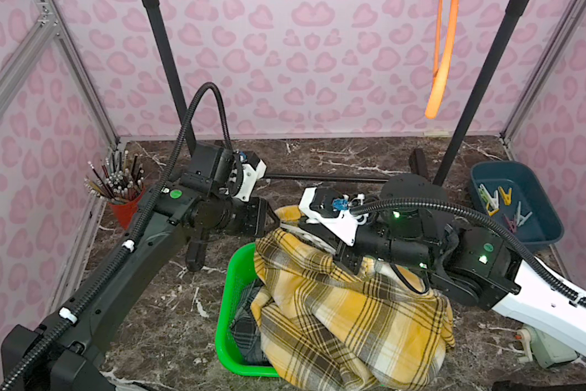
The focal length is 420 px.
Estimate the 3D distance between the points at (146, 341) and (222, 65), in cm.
68.4
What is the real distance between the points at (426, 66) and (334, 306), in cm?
70.0
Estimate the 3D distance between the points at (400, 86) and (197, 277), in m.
0.735
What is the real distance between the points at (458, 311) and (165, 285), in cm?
65.5
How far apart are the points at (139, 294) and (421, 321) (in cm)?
41.7
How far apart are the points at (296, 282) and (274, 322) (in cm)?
8.1
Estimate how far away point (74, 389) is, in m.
0.392
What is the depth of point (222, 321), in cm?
79.8
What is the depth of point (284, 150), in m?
1.214
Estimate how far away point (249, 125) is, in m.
1.256
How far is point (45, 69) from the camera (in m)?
0.957
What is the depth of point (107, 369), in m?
0.837
